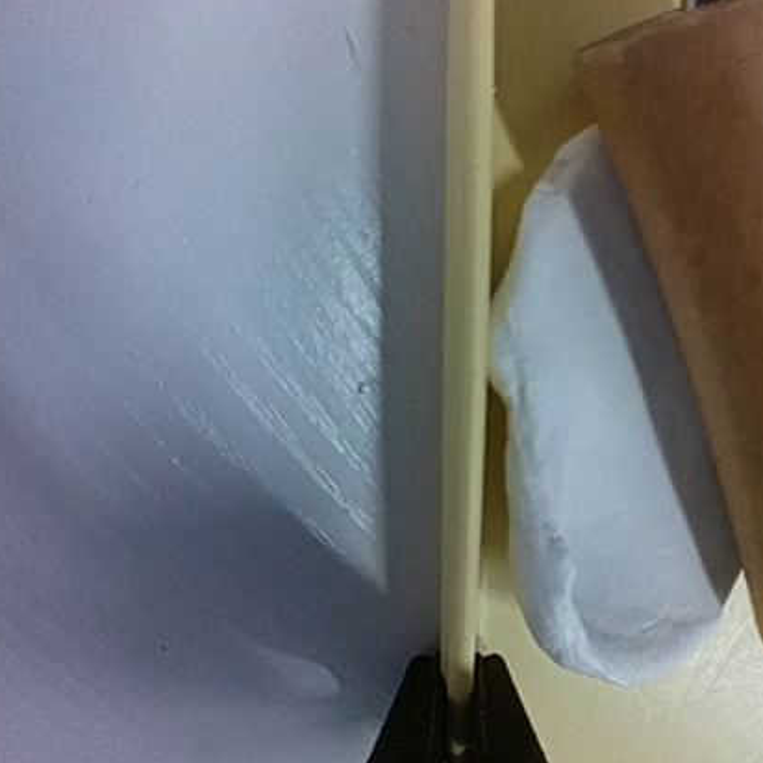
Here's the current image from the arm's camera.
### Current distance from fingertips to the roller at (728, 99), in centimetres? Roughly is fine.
Something like 9 cm.

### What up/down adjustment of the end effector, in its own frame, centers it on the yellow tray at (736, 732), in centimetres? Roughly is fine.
Move the gripper 7 cm down.

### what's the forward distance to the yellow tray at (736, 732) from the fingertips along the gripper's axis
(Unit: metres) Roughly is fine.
Looks like 0.02 m.

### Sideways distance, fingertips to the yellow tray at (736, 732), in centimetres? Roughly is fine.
Looks like 7 cm to the right.

